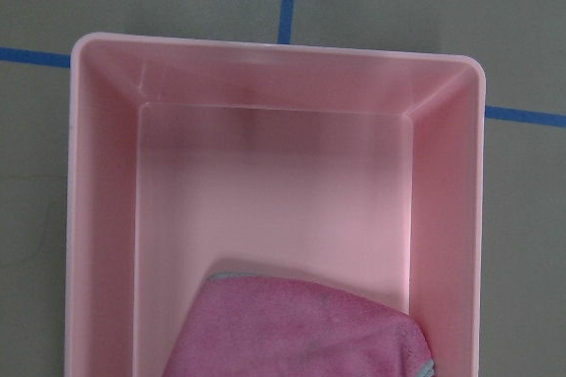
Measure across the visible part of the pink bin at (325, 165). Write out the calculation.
True span ≈ 24.4 cm
Edges: (67, 253), (479, 262)
Span in the image = sqrt((479 - 67)^2 + (262 - 253)^2) = 412 px
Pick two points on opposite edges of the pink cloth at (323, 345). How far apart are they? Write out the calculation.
True span ≈ 19.2 cm
Edges: (171, 356), (423, 339)
Span in the image = sqrt((423 - 171)^2 + (356 - 339)^2) = 253 px
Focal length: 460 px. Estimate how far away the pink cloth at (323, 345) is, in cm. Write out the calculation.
Depth = focal length * true span / span in the image = 460 * 19.2 / 253 = 34.9 cm
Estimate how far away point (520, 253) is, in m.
0.39
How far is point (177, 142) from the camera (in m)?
0.36
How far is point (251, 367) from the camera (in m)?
0.35
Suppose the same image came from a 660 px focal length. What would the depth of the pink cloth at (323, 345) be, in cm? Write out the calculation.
Depth = focal length * true span / span in the image = 660 * 19.2 / 253 = 50.1 cm
